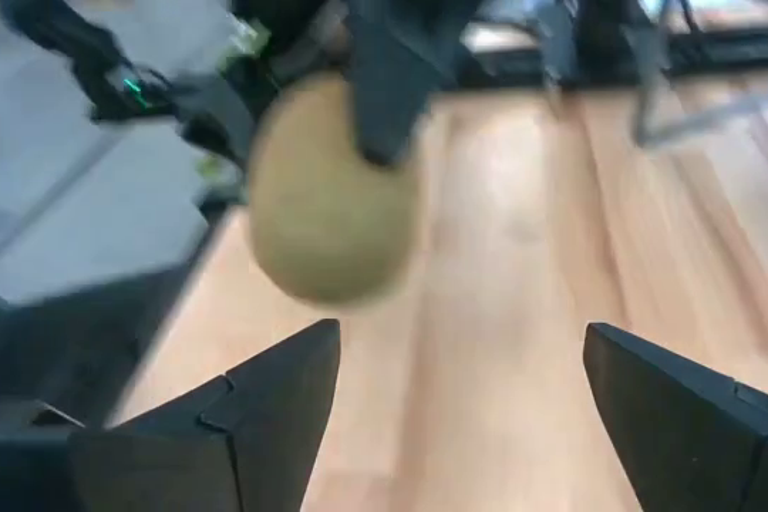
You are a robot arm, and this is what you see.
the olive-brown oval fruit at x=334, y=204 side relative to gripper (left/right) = Left
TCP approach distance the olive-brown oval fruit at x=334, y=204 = 1.3 inches
